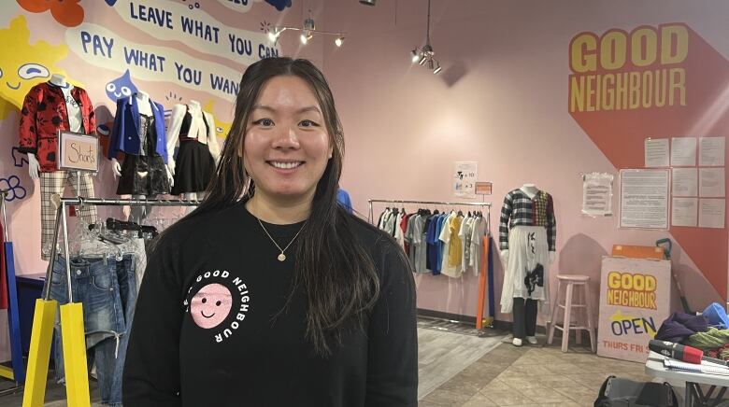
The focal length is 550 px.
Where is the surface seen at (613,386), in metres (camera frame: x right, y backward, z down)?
(1.24, -2.75, 0.91)

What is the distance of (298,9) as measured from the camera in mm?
6914

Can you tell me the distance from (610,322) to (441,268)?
1779 mm

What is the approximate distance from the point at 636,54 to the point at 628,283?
216 cm

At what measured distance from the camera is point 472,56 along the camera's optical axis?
6023 mm

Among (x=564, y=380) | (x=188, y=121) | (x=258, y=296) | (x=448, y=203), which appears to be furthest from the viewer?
(x=448, y=203)

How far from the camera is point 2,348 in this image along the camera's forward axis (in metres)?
4.13

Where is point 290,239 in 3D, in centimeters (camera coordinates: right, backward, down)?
(-15, -111, 7)

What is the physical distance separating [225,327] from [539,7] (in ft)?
18.1

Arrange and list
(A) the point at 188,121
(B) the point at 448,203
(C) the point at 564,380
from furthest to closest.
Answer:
(B) the point at 448,203, (A) the point at 188,121, (C) the point at 564,380

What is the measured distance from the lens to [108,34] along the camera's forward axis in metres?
4.74

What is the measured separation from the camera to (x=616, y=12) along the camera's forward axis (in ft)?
17.3

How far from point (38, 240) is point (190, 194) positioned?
1242mm

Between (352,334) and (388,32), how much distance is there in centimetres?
605

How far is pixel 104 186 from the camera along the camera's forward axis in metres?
4.70

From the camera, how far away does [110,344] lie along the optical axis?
311 cm

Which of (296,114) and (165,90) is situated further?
(165,90)

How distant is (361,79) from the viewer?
270 inches

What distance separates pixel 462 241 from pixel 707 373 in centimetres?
367

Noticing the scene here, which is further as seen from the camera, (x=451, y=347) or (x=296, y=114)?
(x=451, y=347)

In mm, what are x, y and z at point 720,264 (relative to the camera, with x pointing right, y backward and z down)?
(3125, -4848, 538)

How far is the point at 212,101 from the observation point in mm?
5773

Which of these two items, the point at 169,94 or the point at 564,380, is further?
the point at 169,94
